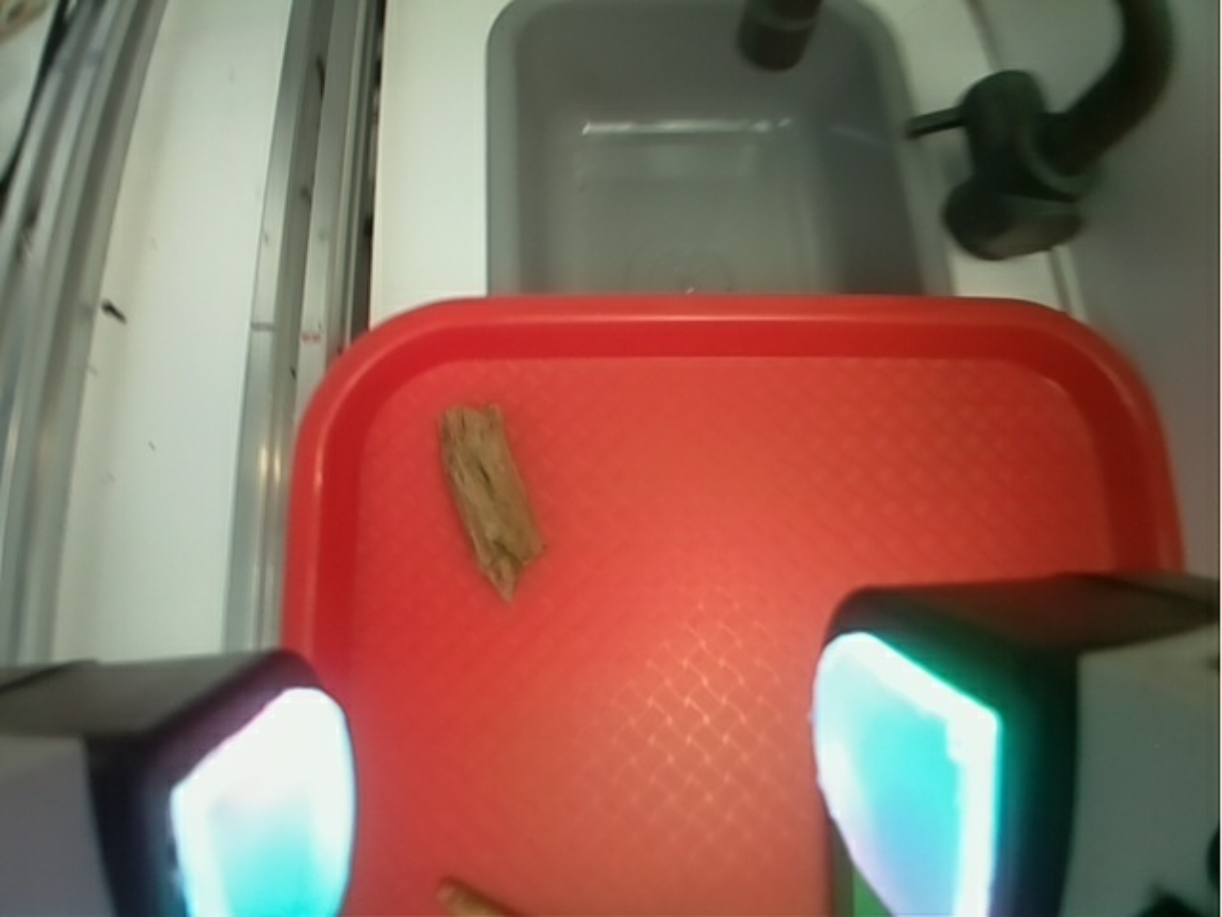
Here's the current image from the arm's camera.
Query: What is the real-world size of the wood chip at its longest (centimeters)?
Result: 6.1
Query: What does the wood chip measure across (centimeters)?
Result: 2.3
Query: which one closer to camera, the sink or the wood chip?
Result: wood chip
